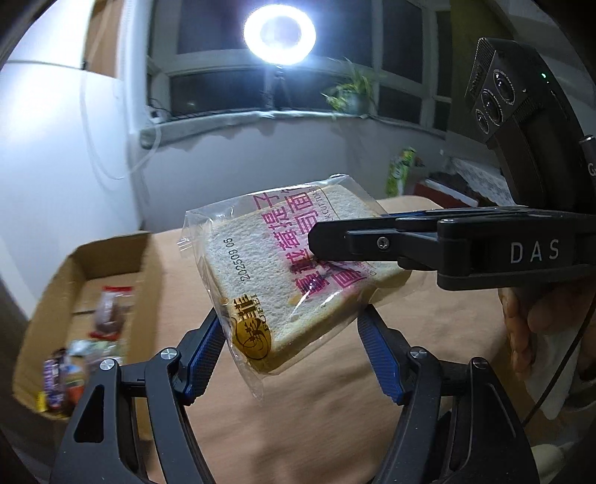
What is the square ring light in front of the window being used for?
The light in front of the window is circular rather than square, and it appears to be illuminating the room.
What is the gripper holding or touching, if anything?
A clear-wrapped packet of bread-like food
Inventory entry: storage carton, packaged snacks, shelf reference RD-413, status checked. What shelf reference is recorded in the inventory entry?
RD-413
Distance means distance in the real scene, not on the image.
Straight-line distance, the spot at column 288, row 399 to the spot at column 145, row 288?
18.0 cm
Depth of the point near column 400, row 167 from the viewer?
95.3 cm
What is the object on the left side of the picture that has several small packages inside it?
It is an open cardboard box.
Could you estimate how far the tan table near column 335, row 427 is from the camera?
13.9 cm
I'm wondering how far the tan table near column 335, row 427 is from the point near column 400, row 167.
107.9 cm
